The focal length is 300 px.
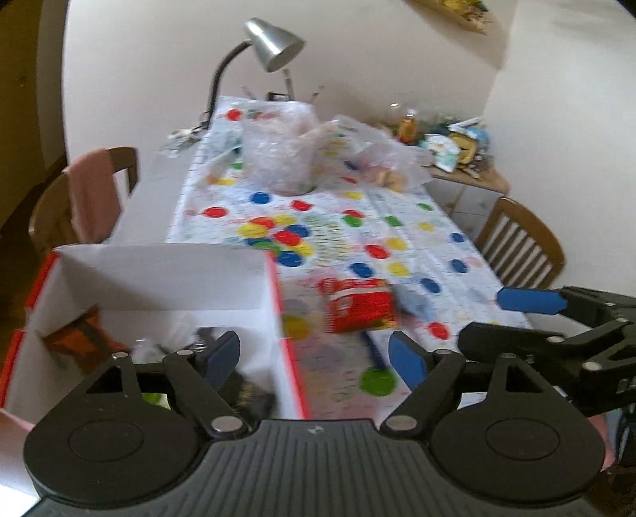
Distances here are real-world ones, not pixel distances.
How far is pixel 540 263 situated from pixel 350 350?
3.220 ft

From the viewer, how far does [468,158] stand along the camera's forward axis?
1061 mm

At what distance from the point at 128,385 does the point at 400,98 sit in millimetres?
1207

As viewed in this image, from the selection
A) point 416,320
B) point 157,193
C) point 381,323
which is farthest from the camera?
point 157,193

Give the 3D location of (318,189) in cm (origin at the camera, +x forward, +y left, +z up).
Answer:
(65.8, -0.9, 17.0)

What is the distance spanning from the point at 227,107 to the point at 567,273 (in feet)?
4.119

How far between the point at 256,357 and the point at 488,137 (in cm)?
134.6

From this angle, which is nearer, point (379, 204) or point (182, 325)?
point (182, 325)

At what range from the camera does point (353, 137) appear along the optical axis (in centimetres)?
91.3

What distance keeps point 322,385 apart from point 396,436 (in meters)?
0.277

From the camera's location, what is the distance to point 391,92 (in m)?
0.967

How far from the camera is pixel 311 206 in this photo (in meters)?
0.593

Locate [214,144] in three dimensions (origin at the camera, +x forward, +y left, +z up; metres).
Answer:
(0.722, 0.268, 0.323)

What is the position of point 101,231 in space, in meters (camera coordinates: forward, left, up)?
(0.614, 0.545, 0.085)

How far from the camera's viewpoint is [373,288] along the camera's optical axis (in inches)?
15.86

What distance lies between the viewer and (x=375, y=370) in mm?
342

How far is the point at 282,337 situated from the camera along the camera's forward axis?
24.6 centimetres

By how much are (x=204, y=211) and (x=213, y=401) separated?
494 mm

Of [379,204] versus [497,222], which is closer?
[379,204]

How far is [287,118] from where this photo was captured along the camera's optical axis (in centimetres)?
56.2

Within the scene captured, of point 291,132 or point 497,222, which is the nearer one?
point 291,132

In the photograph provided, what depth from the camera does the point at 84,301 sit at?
0.951 ft

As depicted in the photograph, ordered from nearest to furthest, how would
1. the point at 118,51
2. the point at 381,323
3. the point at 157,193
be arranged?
the point at 381,323 < the point at 157,193 < the point at 118,51
